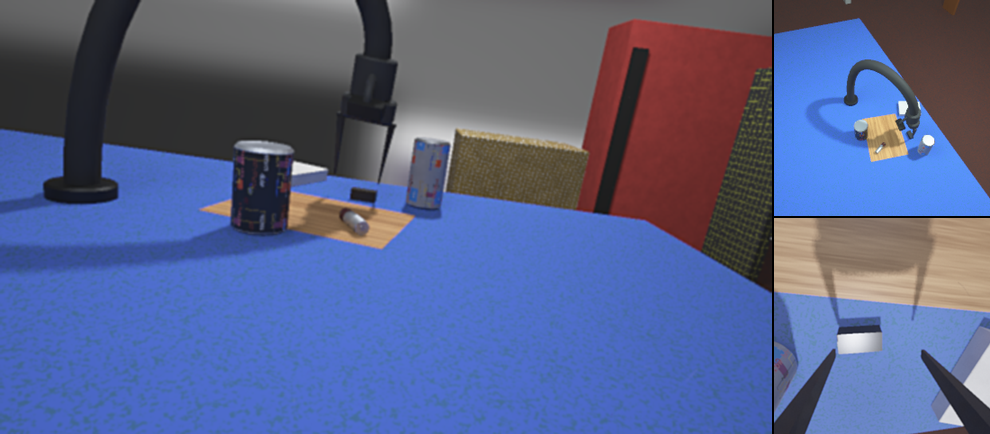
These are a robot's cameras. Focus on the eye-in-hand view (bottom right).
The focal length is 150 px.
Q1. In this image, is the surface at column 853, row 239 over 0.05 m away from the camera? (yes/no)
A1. yes

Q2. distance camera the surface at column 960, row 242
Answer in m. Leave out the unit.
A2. 0.145

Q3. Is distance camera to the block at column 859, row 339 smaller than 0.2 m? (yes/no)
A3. yes

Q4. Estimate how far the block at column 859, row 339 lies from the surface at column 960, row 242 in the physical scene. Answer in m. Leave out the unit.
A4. 0.137

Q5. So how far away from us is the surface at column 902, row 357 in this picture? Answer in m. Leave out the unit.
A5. 0.191

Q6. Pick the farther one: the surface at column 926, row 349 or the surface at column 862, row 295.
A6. surface at column 926, row 349

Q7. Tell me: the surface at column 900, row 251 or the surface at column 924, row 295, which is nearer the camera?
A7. surface at column 900, row 251

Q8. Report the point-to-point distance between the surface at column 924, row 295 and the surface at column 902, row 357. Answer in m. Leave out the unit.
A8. 0.080

